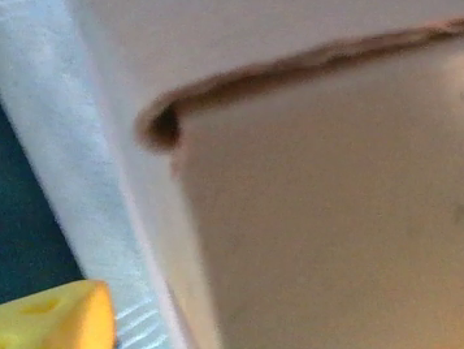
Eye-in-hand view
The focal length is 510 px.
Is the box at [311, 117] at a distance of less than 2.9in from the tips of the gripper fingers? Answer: Yes.
